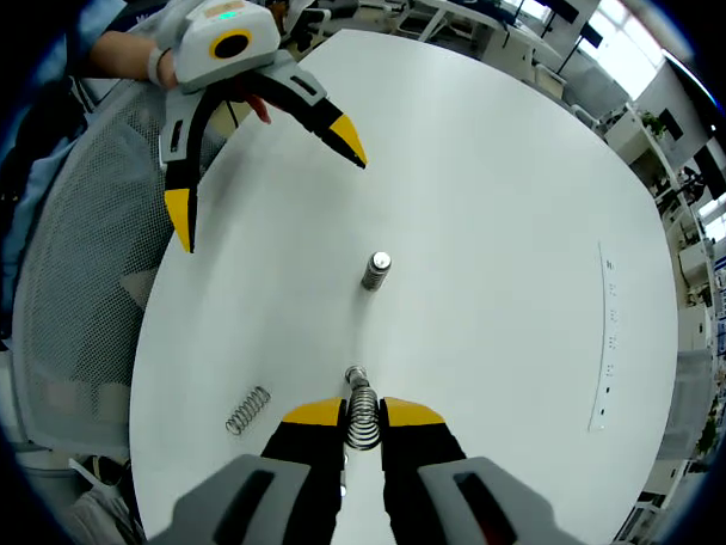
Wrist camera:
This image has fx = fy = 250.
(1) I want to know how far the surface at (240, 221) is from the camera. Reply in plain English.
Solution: The camera is 23.3 cm from the surface at (240, 221).
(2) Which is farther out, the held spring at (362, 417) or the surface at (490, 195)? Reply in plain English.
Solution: The surface at (490, 195) is the more distant one.
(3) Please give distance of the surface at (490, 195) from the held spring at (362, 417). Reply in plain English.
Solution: Roughly 28.1 cm in a straight line.
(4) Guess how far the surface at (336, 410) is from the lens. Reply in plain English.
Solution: I'd estimate 9.0 cm.
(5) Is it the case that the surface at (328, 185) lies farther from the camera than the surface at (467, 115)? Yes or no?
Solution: No.
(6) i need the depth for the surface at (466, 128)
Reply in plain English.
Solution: I'd estimate 30.6 cm.
